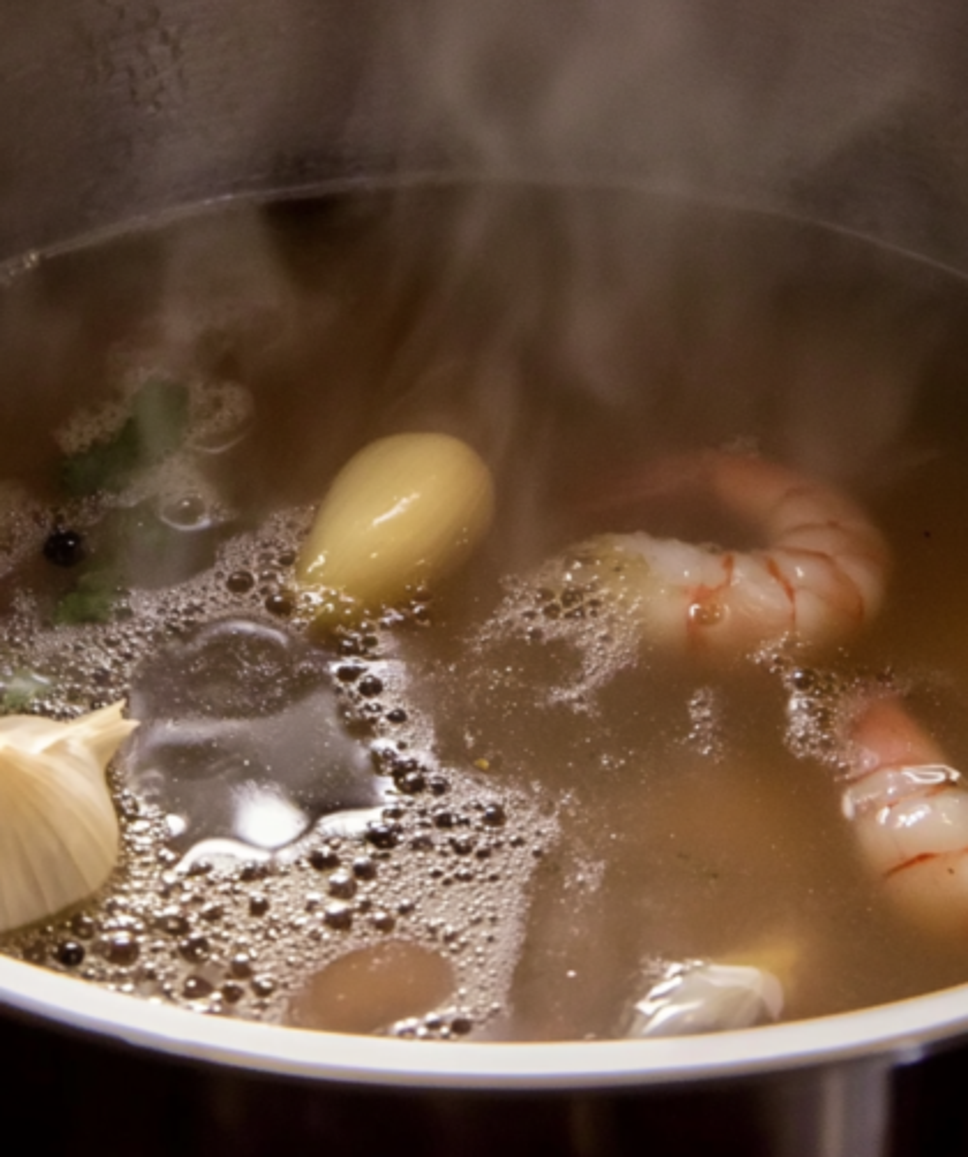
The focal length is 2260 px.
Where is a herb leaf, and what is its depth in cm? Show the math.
Position in the image: (132, 441)
Edges: (70, 494), (187, 392)
Size in the image = √((187 - 70)² + (494 - 392)²) = 155 px
True size ≈ 2.6 cm
Distance from the camera = focal length · true size / size in the image = 2260 · 2.6 / 155 = 37.9 cm
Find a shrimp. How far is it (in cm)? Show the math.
Position in the image: (745, 584)
Edges: (565, 575), (886, 554)
Size in the image = √((886 - 565)² + (575 - 554)²) = 322 px
True size ≈ 4.9 cm
Distance from the camera = focal length · true size / size in the image = 2260 · 4.9 / 322 = 34.4 cm
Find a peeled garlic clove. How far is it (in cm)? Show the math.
Position in the image: (397, 519)
Edges: (305, 584), (480, 459)
Size in the image = √((480 - 305)² + (584 - 459)²) = 215 px
True size ≈ 3.3 cm
Distance from the camera = focal length · true size / size in the image = 2260 · 3.3 / 215 = 34.7 cm
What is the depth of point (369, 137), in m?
0.44
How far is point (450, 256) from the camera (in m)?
0.42
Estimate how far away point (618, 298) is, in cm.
41.5
